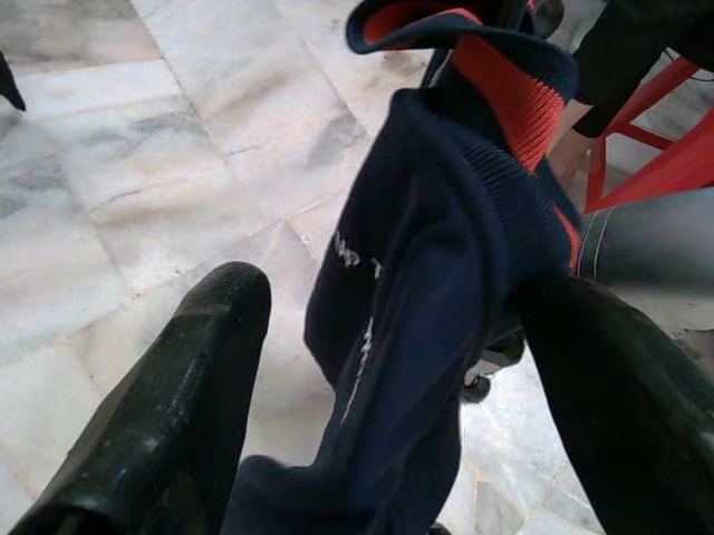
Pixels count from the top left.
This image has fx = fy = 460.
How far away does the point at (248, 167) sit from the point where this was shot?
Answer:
About 92.8 cm
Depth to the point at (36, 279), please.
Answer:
About 75.9 cm
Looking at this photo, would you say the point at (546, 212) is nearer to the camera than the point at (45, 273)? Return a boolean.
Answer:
True
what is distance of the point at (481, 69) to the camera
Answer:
About 9.2 cm
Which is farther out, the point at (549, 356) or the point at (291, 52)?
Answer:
The point at (291, 52)
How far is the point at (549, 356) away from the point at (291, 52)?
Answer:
About 115.5 cm
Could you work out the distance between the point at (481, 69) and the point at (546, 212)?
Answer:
About 3.2 cm
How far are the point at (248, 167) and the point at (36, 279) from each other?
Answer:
About 42.5 cm
